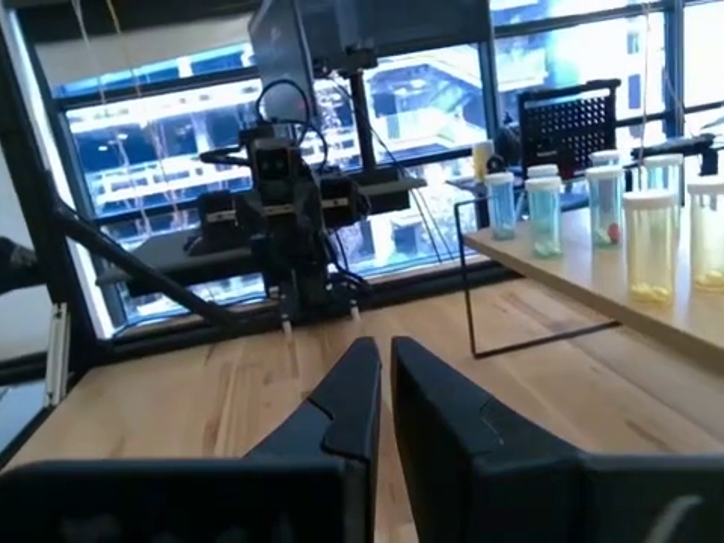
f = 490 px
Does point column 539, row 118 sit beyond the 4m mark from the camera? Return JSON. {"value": false}
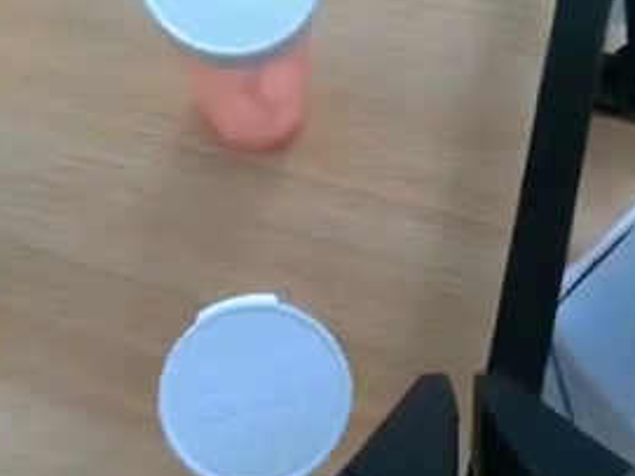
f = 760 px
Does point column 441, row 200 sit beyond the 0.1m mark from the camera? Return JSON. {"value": true}
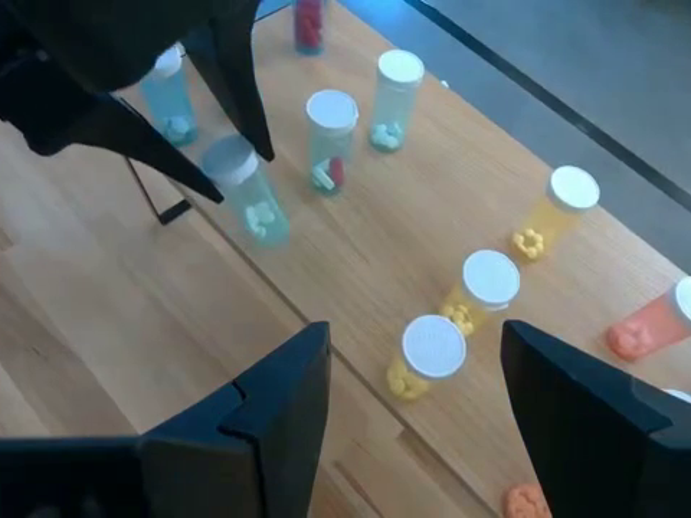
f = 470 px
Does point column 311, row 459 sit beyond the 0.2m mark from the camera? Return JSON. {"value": false}
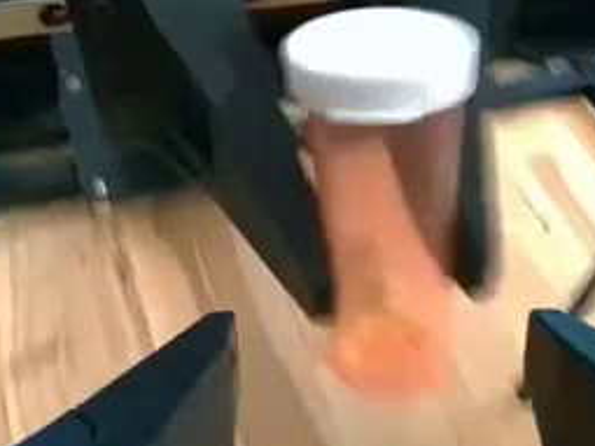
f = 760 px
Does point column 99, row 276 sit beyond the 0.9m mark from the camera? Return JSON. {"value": false}
